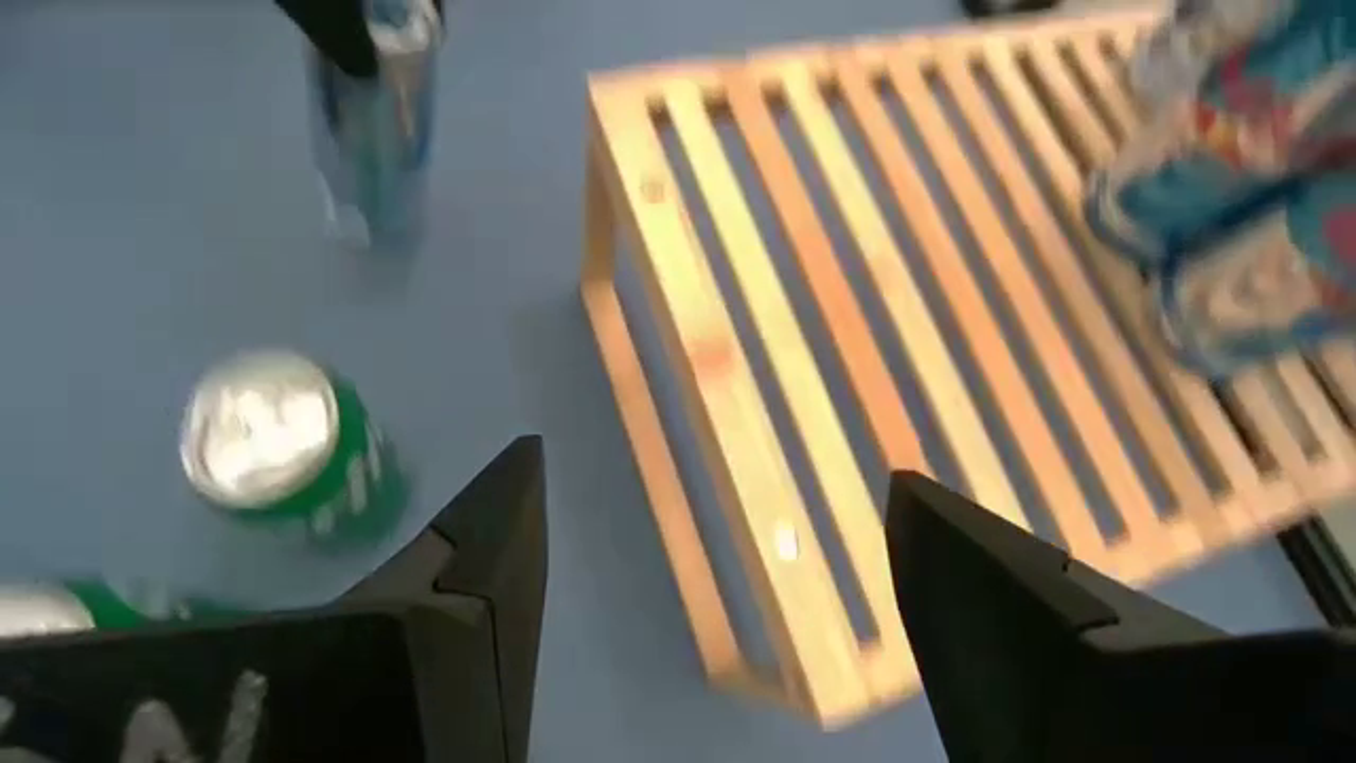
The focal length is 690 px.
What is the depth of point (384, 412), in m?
0.38
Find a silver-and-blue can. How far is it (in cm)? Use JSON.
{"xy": [369, 113], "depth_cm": 29.3}
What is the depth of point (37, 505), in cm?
33.1
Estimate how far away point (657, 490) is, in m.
0.38
